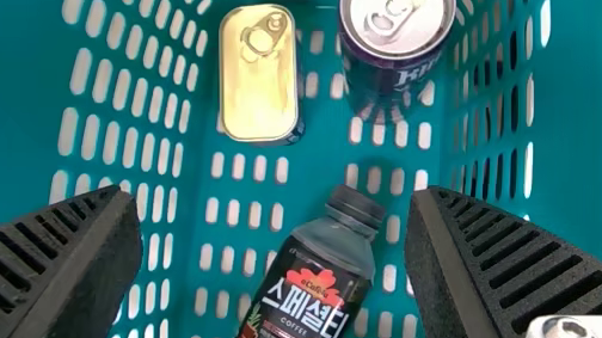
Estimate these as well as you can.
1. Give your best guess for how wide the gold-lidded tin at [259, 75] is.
That'd be about 0.056 metres.
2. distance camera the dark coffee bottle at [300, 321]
The dark coffee bottle at [300, 321] sits about 0.291 metres away.
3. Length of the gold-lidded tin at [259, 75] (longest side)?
Roughly 0.103 metres at its longest.
